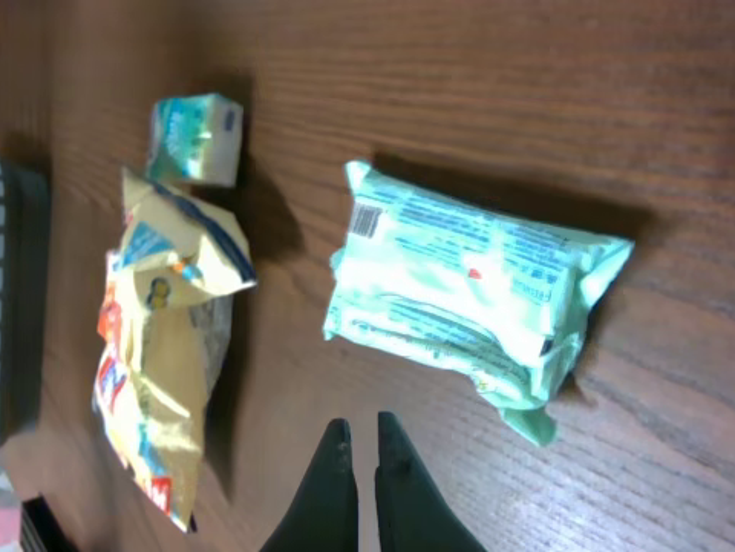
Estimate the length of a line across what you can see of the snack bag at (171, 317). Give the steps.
Actual size ~ 17.1 cm
Edge pixels: (139, 483), (194, 200)
Apparent size = sqrt((194 - 139)**2 + (483 - 200)**2) = 288 px
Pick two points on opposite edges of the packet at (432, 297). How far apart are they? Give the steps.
Actual size ~ 10.2 cm
Edge pixels: (333, 268), (583, 342)
Apparent size = sqrt((583 - 333)**2 + (342 - 268)**2) = 261 px
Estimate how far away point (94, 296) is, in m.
0.47
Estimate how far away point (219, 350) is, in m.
0.32
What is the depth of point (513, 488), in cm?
19.5
